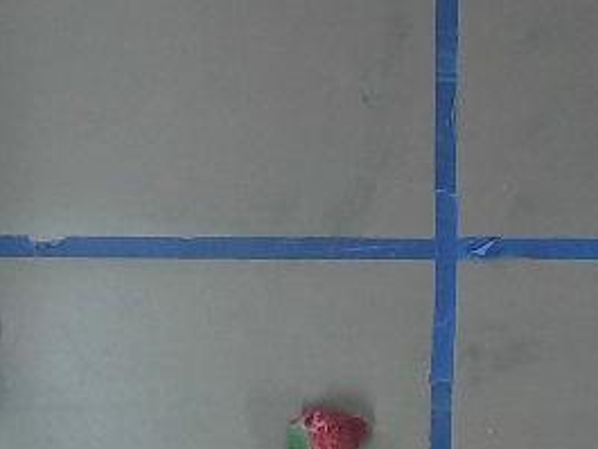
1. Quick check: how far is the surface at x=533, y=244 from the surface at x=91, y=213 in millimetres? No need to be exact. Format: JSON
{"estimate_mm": 202}
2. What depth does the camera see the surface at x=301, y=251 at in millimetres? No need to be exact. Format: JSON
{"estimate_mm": 480}
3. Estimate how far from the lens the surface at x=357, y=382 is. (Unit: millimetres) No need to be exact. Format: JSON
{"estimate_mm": 483}
